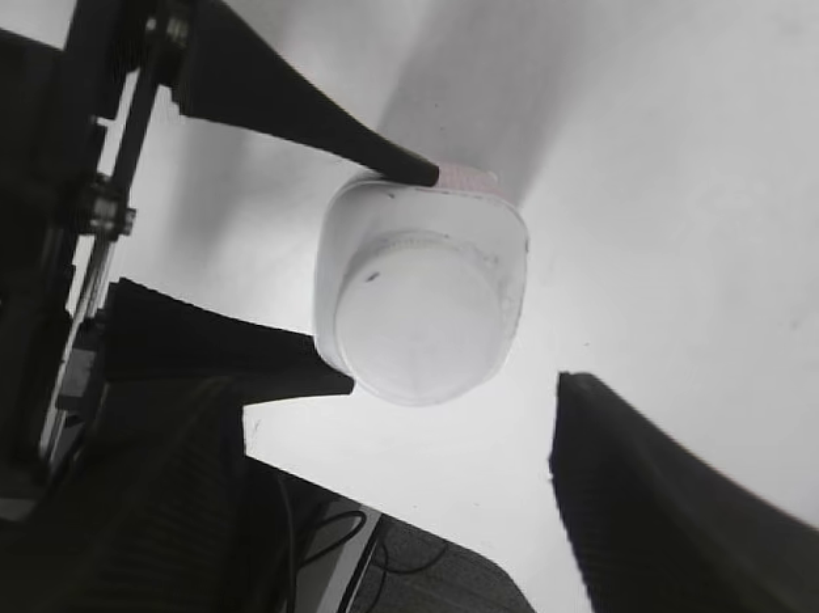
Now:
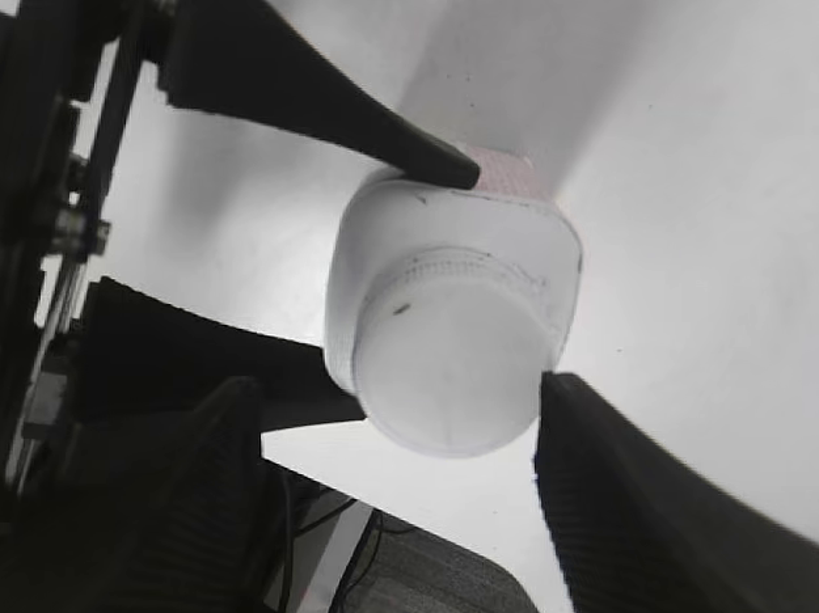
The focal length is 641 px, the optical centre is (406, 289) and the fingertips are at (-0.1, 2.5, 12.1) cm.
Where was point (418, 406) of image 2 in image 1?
[392, 359]
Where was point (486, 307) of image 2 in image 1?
[445, 274]
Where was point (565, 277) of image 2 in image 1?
[514, 256]
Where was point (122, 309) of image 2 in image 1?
[138, 304]
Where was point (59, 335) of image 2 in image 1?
[87, 320]
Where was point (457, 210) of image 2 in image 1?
[421, 202]
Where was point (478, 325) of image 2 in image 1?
[439, 290]
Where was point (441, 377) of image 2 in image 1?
[410, 335]
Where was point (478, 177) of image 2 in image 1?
[439, 177]
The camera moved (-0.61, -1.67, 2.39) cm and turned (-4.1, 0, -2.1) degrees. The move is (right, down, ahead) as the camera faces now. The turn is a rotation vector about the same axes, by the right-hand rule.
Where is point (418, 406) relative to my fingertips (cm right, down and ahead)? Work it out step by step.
In image 1: (392, 359)
Lens distortion: small
With the camera's turn undone = (392, 359) rotated by (4.1, 0, 2.1) degrees = (390, 312)
Parallax in y = 312 - 406 = -94 px
Pixels from centre = 312 - 289 = 23 px
Depth = (focal length * move down - pixels from centre * move ahead) / parallax = (641 * (-1.67) - 23 * 2.39) / (-94) = (-1070.47 - 54.97) / (-94) = -1125.44 / (-94) = 12.0 cm
Right of the camera = (x - centre x) * depth / focal length = (418 - 406) * 12.0 / 641 = 0.2 cm
Down from the camera = (y - centre y) * depth / focal length = (406 - 289) * 12.0 / 641 = 2.2 cm
Offset = (right, down, depth) - fingertips = (0.2, 2.2, 12.0) - (-0.1, 2.5, 12.1) = (0.3, -0.3, -0.1) cm
Would closing now pinch that exact spot? yes
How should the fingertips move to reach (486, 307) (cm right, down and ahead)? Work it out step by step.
In image 1: (445, 274)
Lens distortion: small
With the camera's turn undone = (445, 274) rotated by (4.1, 0, 2.1) degrees = (447, 229)
Parallax in y = 229 - 307 = -78 px
Pixels from centre = 229 - 289 = -60 px
Depth = (focal length * move down - pixels from centre * move ahead) / parallax = (641 * (-1.67) - (-60) * 2.39) / (-78) = (-1070.47 - (-143.4)) / (-78) = -927.07 / (-78) = 11.9 cm
Right of the camera = (x - centre x) * depth / focal length = (486 - 406) * 11.9 / 641 = 1.5 cm
Down from the camera = (y - centre y) * depth / focal length = (307 - 289) * 11.9 / 641 = 0.3 cm
Offset = (right, down, depth) - fingertips = (1.5, 0.3, 11.9) - (-0.1, 2.5, 12.1) = (1.6, -2.2, -0.2) cm
Would closing now pinch that exact spot? no
